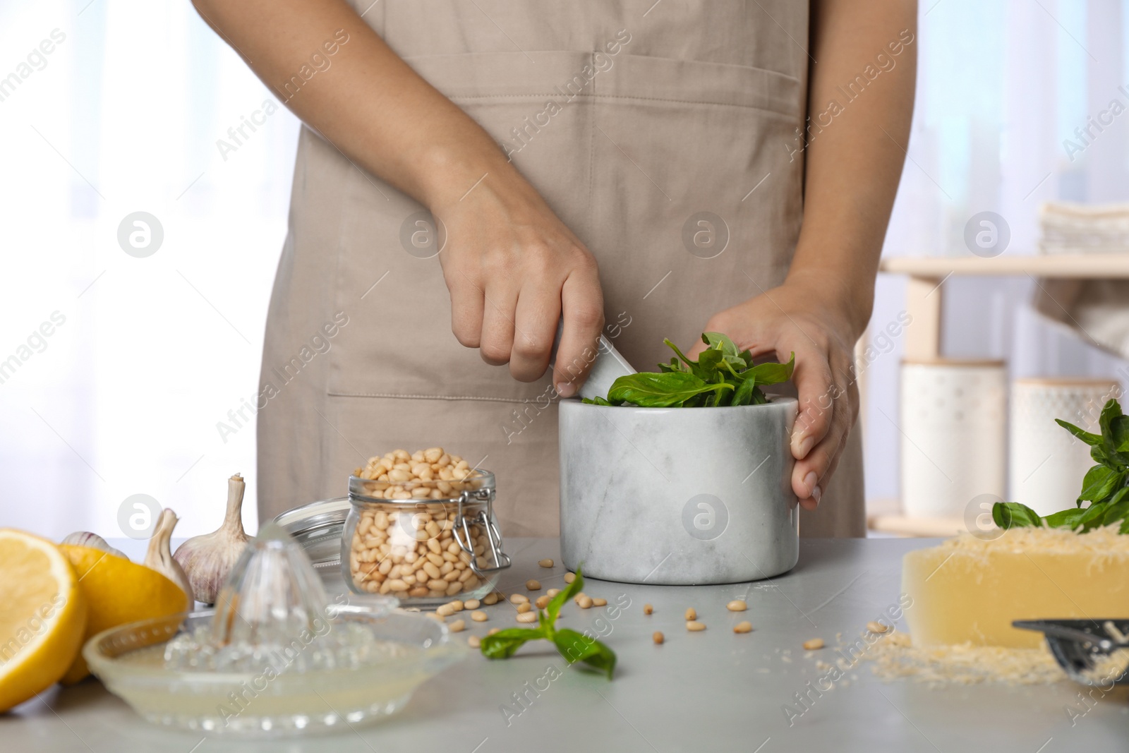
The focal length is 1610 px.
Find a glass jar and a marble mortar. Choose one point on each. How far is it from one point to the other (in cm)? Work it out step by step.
Glass jar: at (423, 540), depth: about 85.9 cm
Marble mortar: at (677, 492), depth: about 89.9 cm
Gap across the image: about 14.0 cm
Depth gap = 89.9 - 85.9 = 4.0 cm
Distance = sqrt(gap across the image^2 + depth gap^2) = sqrt(14.0^2 + 4.0^2) = 14.6 cm
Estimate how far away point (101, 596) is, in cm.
74.5
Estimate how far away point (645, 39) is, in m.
1.149
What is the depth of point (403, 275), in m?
1.148
